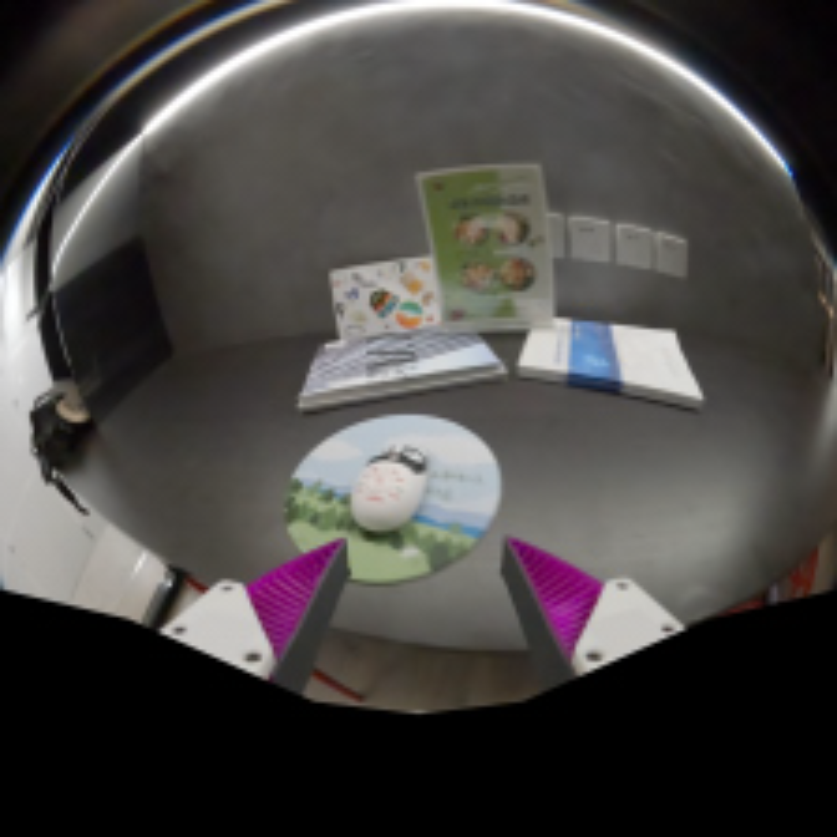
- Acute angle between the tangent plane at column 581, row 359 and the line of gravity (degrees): 88
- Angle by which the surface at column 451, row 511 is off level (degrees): 1
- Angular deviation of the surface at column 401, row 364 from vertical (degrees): 89
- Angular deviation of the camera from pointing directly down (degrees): 55
